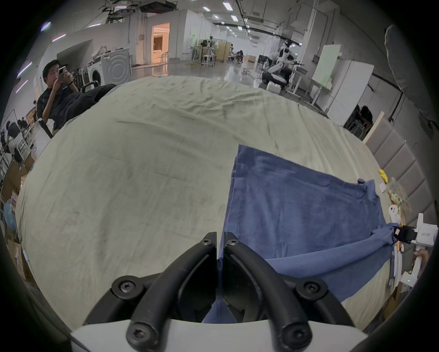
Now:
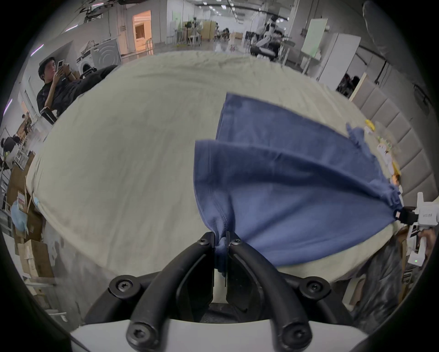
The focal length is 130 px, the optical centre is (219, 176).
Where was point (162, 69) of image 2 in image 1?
[147, 112]
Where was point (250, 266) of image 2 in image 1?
on the gripper
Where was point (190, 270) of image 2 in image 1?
on the gripper
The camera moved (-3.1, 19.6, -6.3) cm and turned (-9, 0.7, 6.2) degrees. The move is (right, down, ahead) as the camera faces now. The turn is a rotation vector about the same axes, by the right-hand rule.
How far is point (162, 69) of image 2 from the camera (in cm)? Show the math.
In image 1: (147, 112)
Lens distortion: too large to triangulate
Estimated depth ~ 36.7 cm
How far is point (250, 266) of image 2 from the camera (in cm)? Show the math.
In image 1: it moves with the camera, so can't triangulate
Estimated depth ~ 6.2 cm
